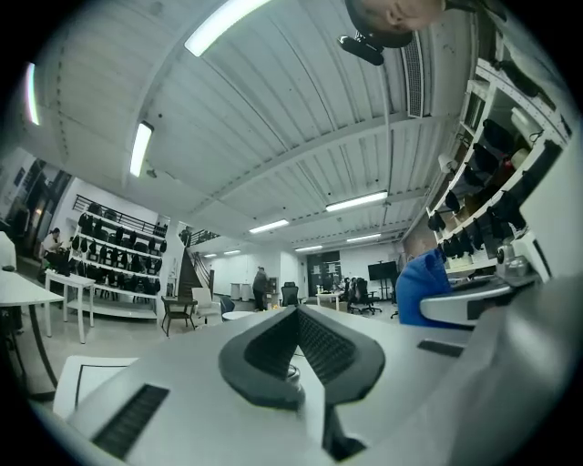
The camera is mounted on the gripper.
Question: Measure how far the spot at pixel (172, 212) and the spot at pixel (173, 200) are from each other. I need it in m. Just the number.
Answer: 0.45

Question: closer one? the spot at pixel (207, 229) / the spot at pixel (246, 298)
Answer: spot at pixel (207, 229)

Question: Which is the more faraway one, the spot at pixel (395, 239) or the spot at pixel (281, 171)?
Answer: spot at pixel (395, 239)

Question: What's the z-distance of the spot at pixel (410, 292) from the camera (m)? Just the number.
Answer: 0.13

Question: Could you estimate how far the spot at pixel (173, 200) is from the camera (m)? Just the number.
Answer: 2.72

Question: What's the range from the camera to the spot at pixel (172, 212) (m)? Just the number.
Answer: 2.97

